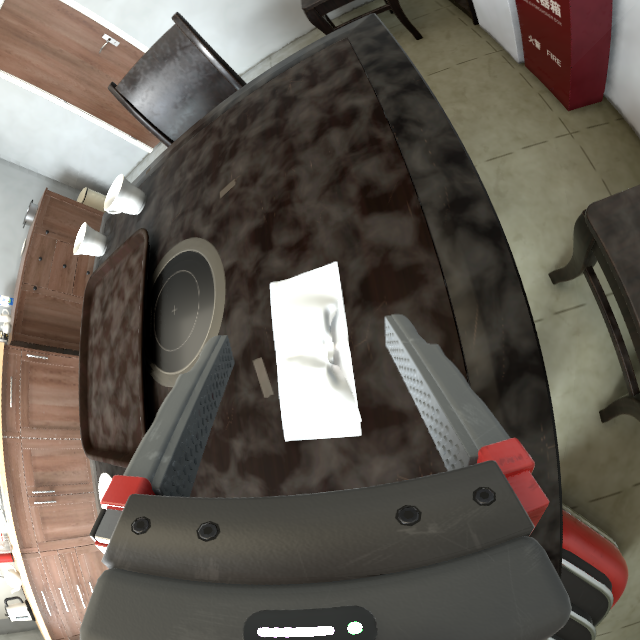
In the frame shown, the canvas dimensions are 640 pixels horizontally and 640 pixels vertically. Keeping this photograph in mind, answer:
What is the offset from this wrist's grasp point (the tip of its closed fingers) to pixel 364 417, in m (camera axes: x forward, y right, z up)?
(0.127, 0.048, -0.081)

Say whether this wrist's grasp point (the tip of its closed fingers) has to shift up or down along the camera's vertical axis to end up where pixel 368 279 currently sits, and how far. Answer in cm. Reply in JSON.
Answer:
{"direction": "up", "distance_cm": 5.0}

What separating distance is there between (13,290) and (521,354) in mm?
3336

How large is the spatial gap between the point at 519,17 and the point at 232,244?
1.398 m

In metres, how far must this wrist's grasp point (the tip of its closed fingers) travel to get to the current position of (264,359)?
0.211

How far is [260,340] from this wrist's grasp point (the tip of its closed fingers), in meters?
0.218

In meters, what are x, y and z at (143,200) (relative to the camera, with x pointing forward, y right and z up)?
(0.622, -0.393, 0.266)

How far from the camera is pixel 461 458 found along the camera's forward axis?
7.7 centimetres

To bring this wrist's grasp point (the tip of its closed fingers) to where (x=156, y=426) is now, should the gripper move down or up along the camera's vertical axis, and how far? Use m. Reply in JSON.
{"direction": "down", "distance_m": 0.025}

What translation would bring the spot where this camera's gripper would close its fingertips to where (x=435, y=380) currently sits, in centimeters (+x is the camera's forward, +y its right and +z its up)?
(-6.2, 4.6, -1.0)

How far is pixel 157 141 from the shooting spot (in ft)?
8.130

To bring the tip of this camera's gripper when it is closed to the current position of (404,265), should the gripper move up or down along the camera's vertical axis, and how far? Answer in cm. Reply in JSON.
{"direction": "up", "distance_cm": 6.2}

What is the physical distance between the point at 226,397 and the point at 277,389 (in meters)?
0.082

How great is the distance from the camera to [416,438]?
0.266m

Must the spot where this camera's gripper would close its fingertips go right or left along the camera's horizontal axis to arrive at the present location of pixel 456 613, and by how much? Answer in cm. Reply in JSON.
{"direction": "right", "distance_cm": 2.6}

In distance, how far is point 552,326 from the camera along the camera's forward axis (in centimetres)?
81.3

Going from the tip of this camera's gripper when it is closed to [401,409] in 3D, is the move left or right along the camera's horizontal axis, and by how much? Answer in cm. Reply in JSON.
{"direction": "right", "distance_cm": 7.9}

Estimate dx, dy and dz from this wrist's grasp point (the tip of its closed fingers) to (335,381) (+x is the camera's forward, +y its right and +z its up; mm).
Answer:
(142, 21, -49)

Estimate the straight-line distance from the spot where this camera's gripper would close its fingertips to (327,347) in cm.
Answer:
15.6

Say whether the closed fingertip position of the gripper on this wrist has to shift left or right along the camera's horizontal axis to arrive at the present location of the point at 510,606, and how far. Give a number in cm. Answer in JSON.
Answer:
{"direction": "right", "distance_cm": 3.4}
